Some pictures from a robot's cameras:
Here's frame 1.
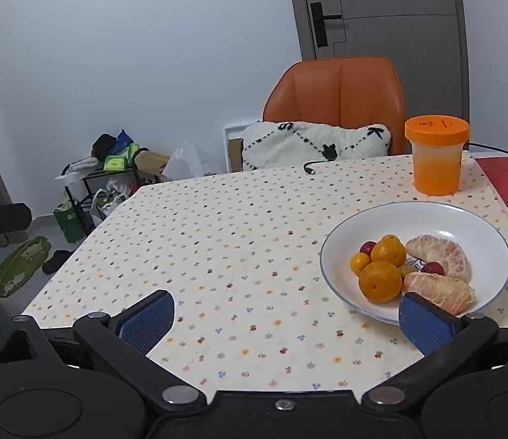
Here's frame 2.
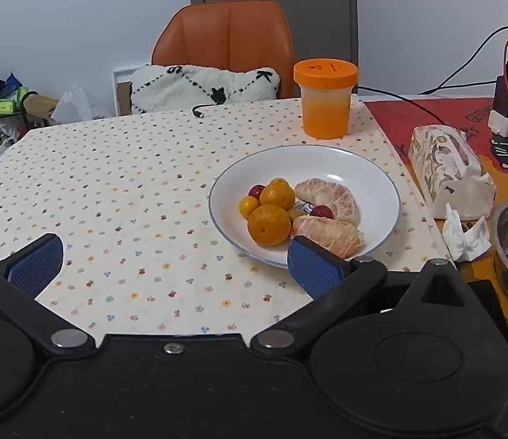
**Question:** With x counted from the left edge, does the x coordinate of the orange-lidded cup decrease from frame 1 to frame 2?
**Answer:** yes

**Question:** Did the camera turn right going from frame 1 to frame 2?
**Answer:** yes

